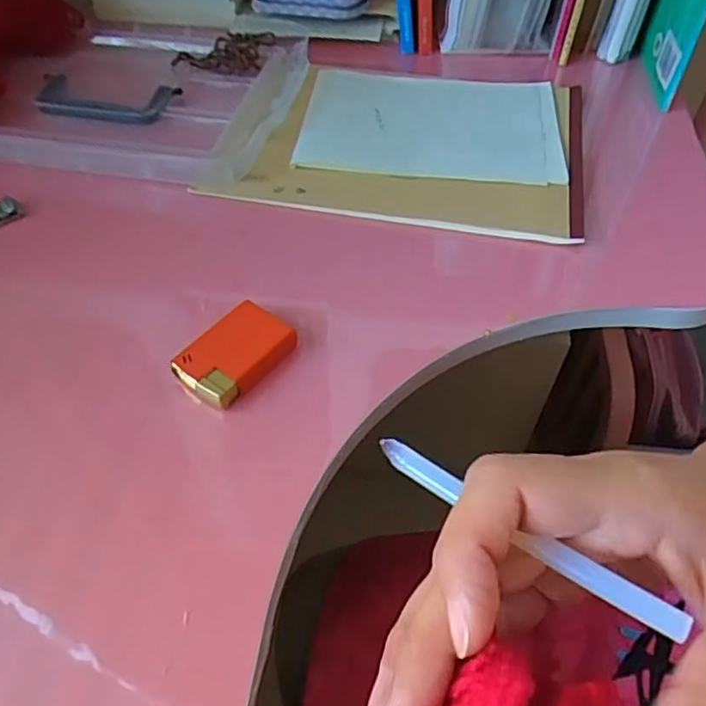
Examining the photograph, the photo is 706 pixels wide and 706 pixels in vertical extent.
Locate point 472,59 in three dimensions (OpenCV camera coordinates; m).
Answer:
(0.106, -0.259, 0.543)

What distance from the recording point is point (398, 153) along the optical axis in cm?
44.3

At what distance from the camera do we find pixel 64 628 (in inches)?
45.69

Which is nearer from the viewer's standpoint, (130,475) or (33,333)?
(33,333)

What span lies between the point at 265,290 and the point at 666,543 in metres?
0.649

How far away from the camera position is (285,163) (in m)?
0.433

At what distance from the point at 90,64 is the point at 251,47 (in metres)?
0.131

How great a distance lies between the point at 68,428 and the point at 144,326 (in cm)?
29.7

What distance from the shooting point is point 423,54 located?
1.813ft

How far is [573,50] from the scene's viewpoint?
0.509 m

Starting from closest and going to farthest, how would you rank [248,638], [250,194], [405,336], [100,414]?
1. [250,194]
2. [405,336]
3. [100,414]
4. [248,638]

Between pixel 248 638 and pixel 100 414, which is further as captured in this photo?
pixel 248 638

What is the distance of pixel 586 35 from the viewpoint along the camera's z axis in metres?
0.498

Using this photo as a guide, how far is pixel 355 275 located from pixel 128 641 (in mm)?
928

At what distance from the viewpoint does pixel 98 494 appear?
1.118 meters

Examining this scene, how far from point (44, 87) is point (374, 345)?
475 millimetres

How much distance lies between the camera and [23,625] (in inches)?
43.79

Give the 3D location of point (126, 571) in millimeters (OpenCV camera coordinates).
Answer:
(-437, 423, 1184)

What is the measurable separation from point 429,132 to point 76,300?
578mm

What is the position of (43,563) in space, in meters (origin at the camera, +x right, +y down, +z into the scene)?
(-0.561, 0.382, 1.110)

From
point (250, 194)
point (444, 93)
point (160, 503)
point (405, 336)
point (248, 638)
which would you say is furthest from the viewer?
point (248, 638)

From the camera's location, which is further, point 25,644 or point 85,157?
point 25,644

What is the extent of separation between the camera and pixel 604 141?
0.535 metres
